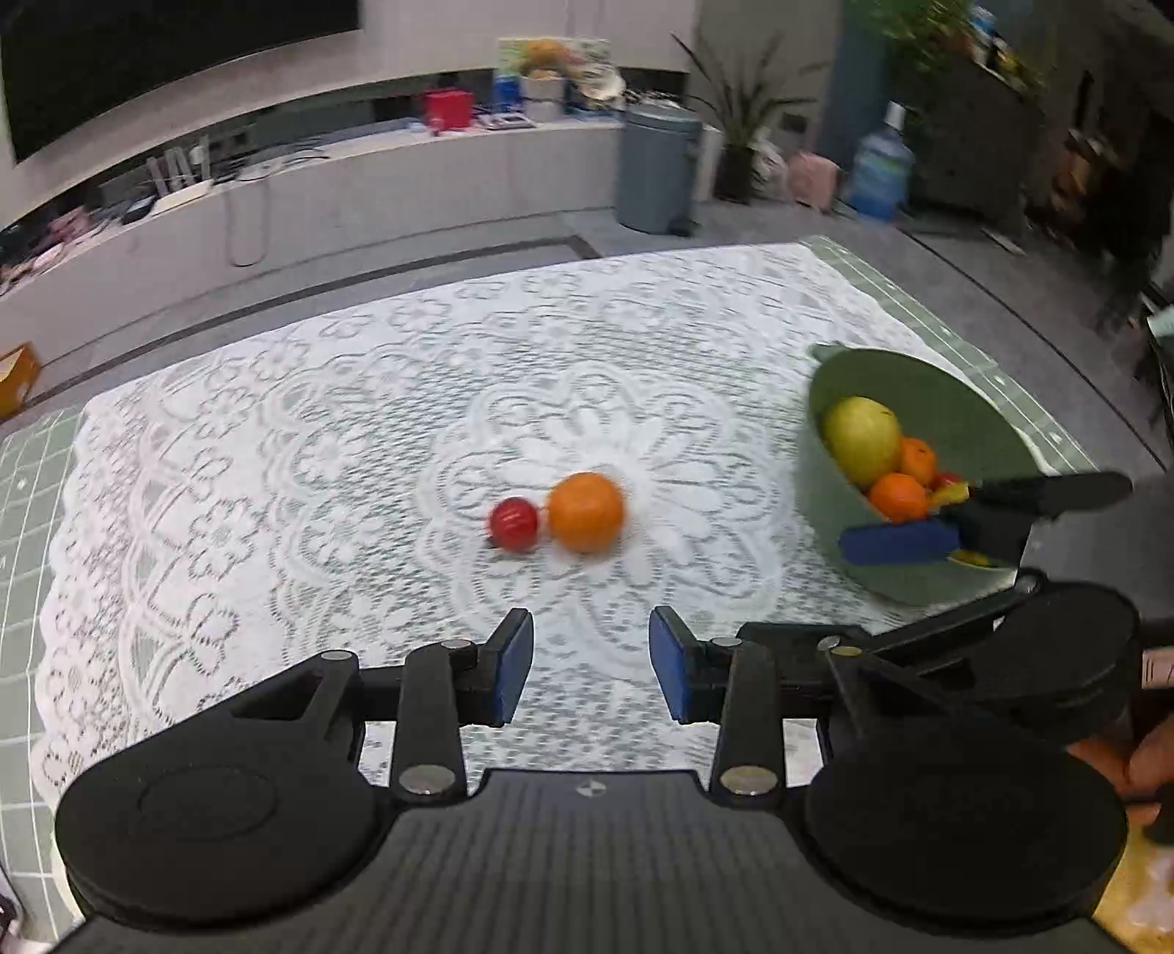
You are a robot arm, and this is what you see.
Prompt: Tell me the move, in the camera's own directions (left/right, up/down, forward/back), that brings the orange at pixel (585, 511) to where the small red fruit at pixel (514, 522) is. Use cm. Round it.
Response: 4 cm to the left; 1 cm down; 1 cm forward.

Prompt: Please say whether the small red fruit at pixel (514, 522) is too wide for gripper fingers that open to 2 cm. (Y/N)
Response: Y.

